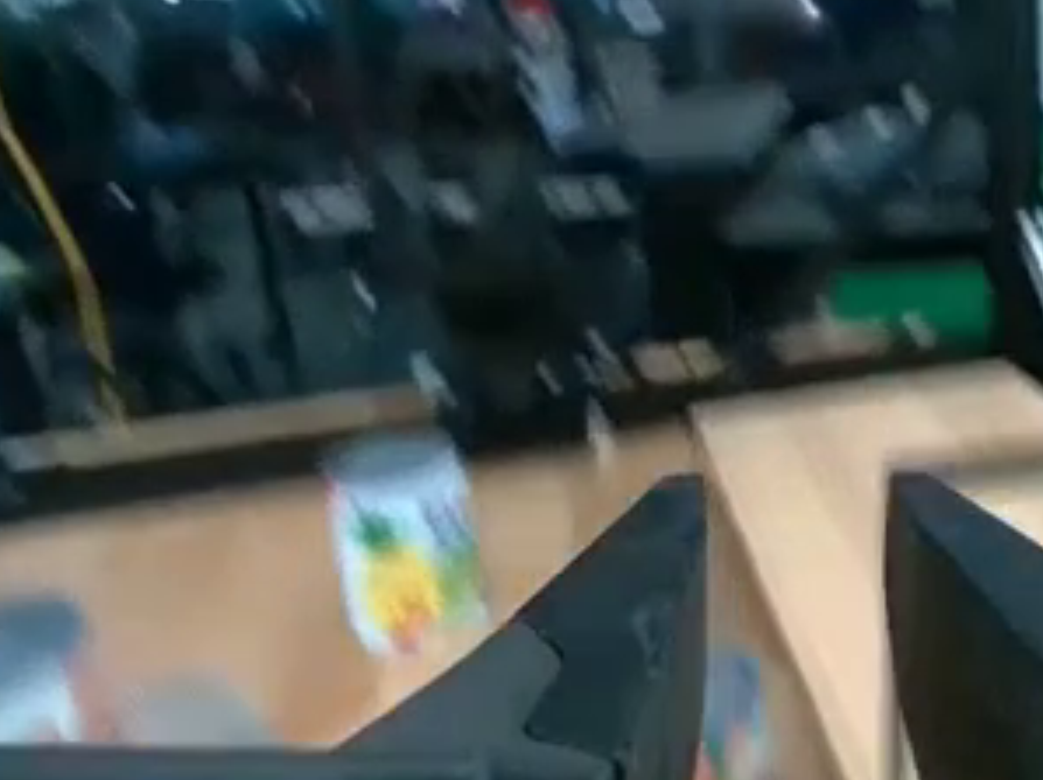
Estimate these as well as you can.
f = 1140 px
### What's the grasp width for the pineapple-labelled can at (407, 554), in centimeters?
6.4 cm.

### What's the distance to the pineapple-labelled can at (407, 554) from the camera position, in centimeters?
52.0 cm.

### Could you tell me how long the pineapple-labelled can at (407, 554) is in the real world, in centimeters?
9.9 cm.

